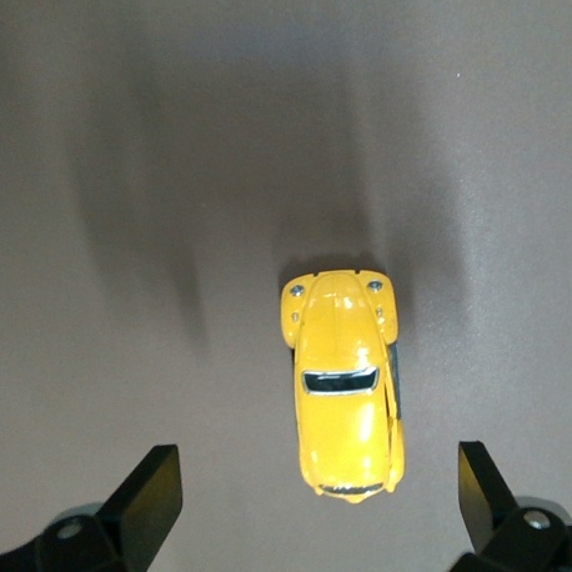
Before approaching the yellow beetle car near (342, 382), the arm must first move 0.7 cm to the right and 2.0 cm up.
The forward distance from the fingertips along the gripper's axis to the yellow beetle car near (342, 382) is 1.1 cm.
